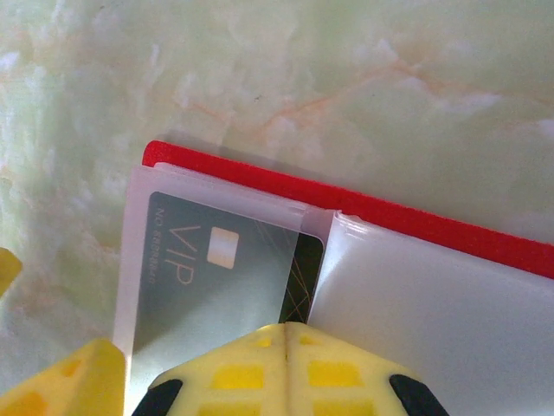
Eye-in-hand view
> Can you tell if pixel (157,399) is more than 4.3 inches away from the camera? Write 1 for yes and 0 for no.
0
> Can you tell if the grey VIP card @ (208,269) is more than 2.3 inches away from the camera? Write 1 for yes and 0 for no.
1
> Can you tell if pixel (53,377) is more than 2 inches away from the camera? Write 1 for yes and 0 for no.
1
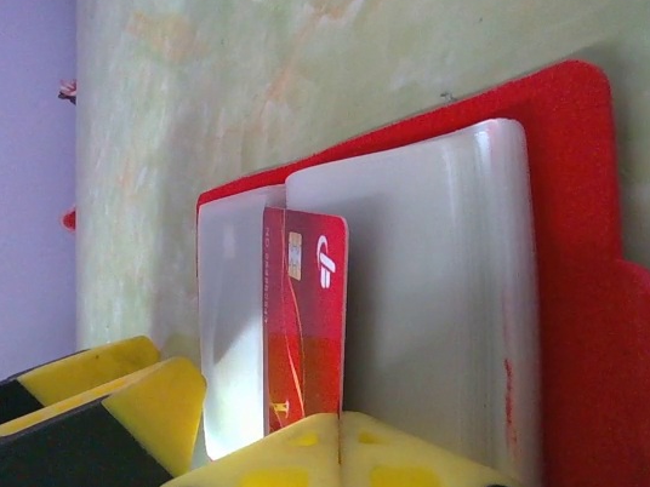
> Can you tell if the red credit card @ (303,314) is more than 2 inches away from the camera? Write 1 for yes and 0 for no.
1
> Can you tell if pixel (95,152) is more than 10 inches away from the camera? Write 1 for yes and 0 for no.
1
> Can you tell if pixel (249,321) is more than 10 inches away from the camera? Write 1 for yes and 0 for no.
0
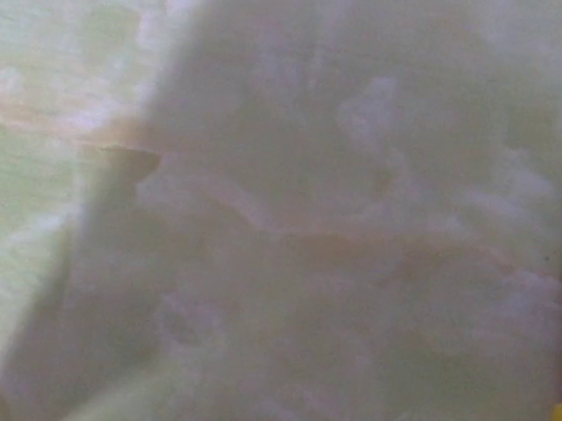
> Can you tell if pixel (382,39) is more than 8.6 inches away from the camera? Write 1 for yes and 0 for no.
0
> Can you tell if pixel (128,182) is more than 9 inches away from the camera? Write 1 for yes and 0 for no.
0
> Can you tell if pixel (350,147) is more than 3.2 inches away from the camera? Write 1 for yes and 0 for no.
1
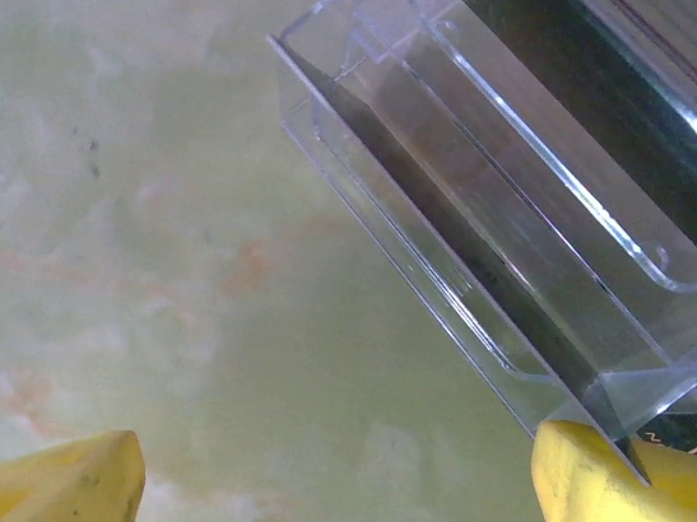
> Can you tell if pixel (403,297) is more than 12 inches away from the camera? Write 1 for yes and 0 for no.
0
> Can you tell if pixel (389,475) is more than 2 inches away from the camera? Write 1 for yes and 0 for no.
1
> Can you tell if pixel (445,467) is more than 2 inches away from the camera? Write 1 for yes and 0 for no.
1
